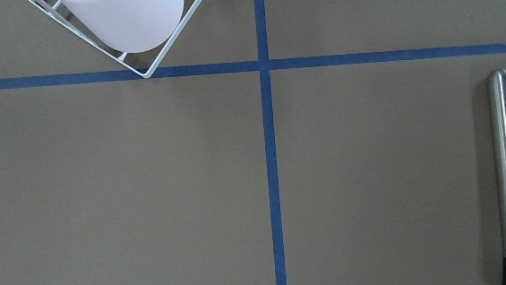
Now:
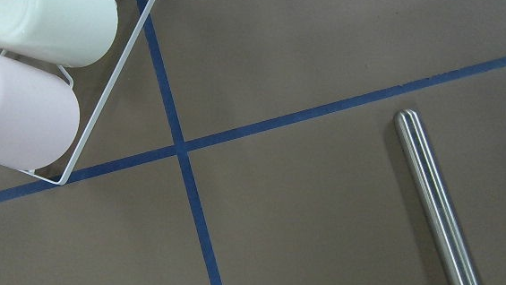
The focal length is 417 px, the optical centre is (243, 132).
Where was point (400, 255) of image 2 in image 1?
[461, 214]
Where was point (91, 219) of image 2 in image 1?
[168, 116]
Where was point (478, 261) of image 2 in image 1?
out of view
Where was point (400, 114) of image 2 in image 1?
[497, 73]
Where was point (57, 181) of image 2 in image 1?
[143, 73]
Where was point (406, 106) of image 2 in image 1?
[505, 66]
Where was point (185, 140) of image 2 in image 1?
[270, 58]
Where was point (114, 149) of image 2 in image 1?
[199, 53]
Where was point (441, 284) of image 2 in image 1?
[495, 249]
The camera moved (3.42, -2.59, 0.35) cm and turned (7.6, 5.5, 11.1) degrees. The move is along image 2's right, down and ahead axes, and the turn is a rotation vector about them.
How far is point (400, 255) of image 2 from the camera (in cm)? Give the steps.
In image 1: (461, 214)
Lens distortion: small
Corrected for the turn = (461, 214) rotated by (-7.6, -5.5, -11.1) degrees = (434, 228)
Parallax in x = 434 − 400 = 34 px
Pixels from centre = 434 − 243 = 191 px
Depth = (focal length × move right − pixels from centre × move ahead) / parallax = (417 × 3.42 − 191 × 0.35) / 34 = (1426.14 − 66.85) / 34 = 1359.29 / 34 = 40.0 cm
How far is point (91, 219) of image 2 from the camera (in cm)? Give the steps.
In image 1: (168, 116)
Lens distortion: small
Corrected for the turn = (168, 116) rotated by (-7.6, -5.5, -11.1) degrees = (129, 191)
Parallax in x = 129 − 91 = 38 px
Pixels from centre = 129 − 243 = -114 px
Depth = (focal length × move right − pixels from centre × move ahead) / parallax = (417 × 3.42 − (-114) × 0.35) / 38 = (1426.14 − (-39.9)) / 38 = 1466.04 / 38 = 38.6 cm
